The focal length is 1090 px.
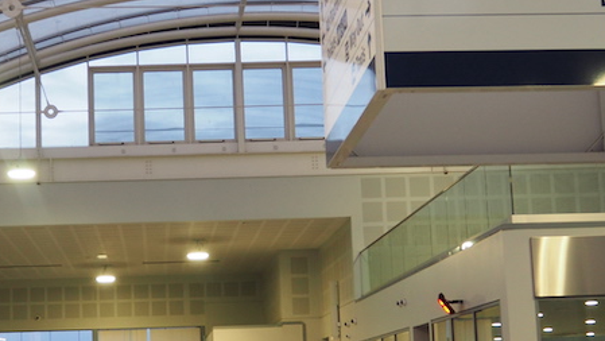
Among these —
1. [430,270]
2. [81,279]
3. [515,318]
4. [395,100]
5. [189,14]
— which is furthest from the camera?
[81,279]

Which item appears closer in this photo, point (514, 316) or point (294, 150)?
point (514, 316)

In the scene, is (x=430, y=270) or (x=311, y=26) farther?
(x=311, y=26)

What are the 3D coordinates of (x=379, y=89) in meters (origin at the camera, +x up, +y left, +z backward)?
(0.40, -0.37, -5.53)

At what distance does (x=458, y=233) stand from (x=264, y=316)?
16.1 metres

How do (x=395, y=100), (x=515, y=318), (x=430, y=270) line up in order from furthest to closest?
(x=430, y=270), (x=515, y=318), (x=395, y=100)

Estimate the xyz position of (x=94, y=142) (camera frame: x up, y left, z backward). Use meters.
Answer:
(0.58, 4.13, -21.44)

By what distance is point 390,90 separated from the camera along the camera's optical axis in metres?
5.53

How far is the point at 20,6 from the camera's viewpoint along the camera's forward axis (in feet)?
55.0

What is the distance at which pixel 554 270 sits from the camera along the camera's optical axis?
502 inches

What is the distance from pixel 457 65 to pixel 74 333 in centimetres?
2578

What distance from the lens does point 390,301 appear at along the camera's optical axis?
1878 cm

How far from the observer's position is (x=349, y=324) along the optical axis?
74.1 ft

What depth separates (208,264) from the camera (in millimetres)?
28300

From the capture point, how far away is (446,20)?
5814 mm

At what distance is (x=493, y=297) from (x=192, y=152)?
973 centimetres

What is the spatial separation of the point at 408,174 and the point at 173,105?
486 cm

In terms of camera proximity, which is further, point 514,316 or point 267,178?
point 267,178

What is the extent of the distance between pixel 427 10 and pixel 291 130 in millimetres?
16145

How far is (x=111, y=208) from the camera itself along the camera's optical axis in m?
21.2

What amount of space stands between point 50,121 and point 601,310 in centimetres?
1224

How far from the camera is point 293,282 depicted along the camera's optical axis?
26.2 meters

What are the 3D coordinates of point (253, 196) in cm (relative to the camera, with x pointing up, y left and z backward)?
(-51, 96, -2157)
